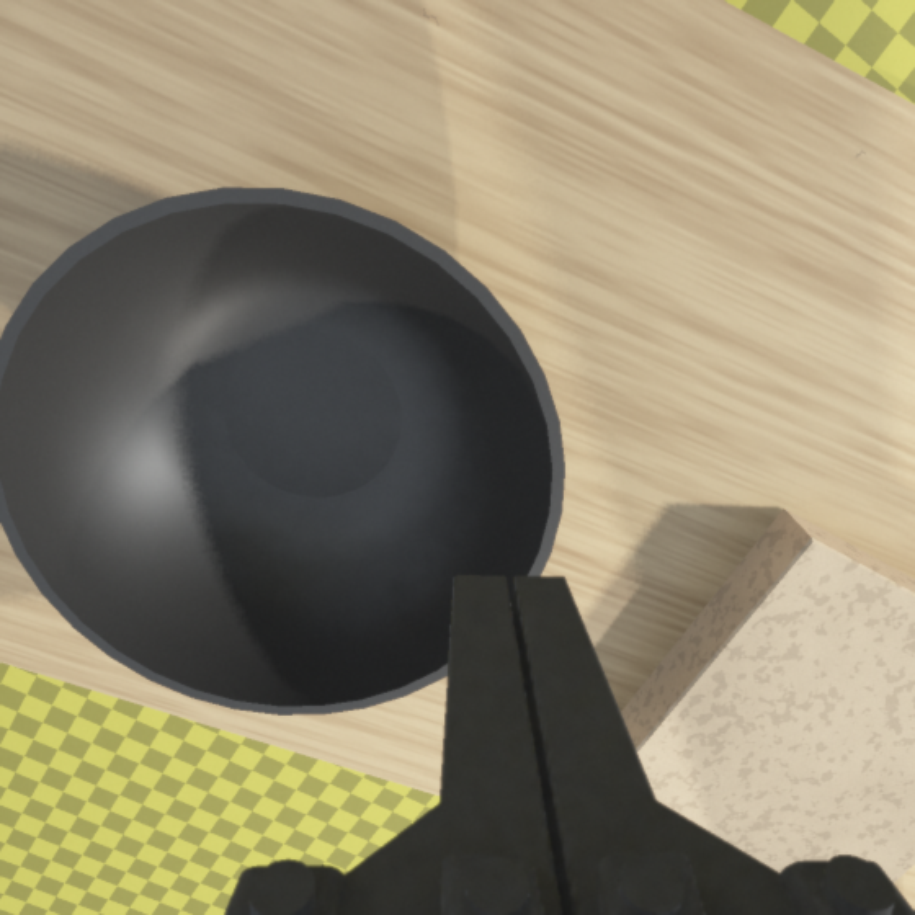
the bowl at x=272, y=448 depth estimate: 22 centimeters
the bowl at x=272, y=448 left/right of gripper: Left
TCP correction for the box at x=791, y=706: Right by 10 centimeters and down by 11 centimeters
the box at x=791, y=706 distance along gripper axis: 11 centimeters
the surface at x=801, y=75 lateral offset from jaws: Right by 8 centimeters
